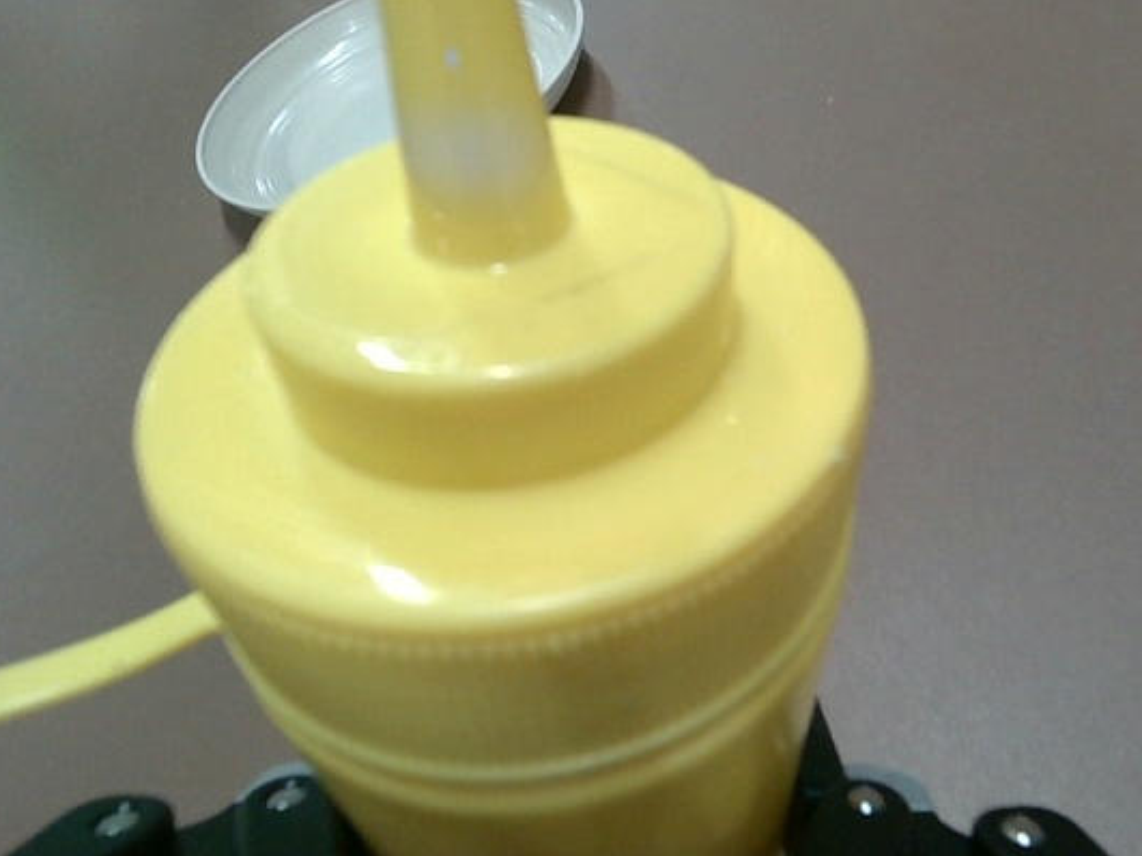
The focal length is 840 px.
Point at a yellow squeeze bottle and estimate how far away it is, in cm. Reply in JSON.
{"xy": [497, 444], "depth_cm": 6.8}
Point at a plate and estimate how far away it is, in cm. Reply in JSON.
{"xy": [310, 104], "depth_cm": 43.3}
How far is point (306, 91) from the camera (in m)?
0.440
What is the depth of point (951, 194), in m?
0.291
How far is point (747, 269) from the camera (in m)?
0.085
